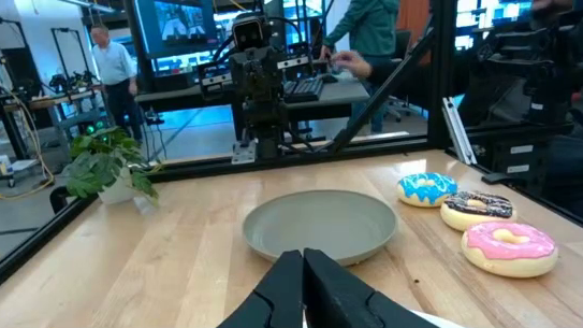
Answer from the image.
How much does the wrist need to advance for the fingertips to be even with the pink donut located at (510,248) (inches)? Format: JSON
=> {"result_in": 8.4}
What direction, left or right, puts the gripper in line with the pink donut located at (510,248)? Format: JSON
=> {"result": "right"}
